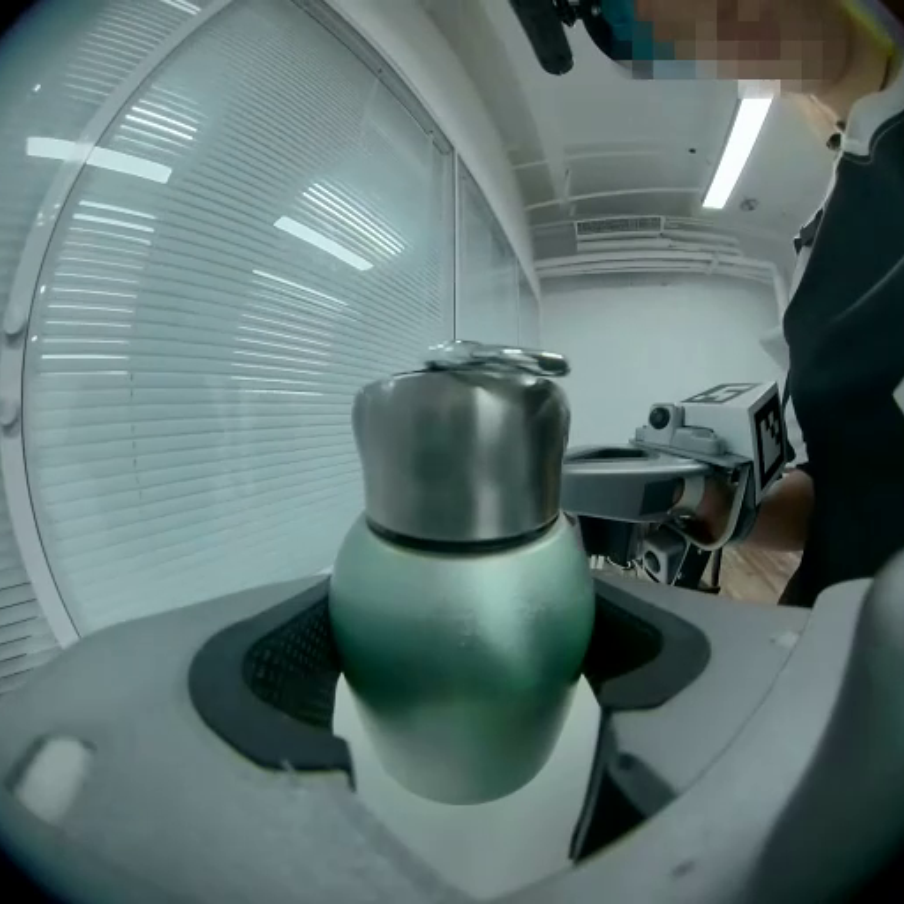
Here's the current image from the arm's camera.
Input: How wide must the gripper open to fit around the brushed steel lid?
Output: About 6.2 cm.
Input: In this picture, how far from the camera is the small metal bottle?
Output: About 6.6 cm.
